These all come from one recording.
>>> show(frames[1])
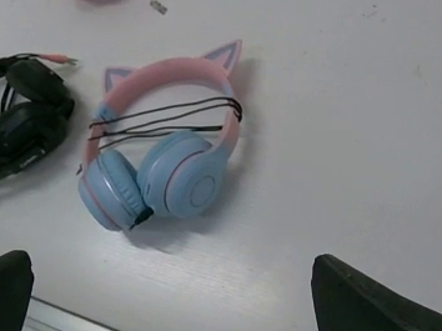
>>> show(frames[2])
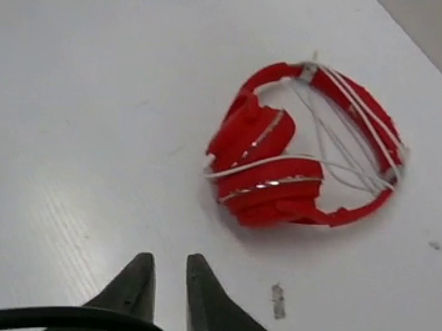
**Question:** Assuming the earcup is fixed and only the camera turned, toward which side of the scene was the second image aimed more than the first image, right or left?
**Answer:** Left

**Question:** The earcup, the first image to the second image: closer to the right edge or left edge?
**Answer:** Right edge

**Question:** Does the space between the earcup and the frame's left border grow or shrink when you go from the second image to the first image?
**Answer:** Shrink

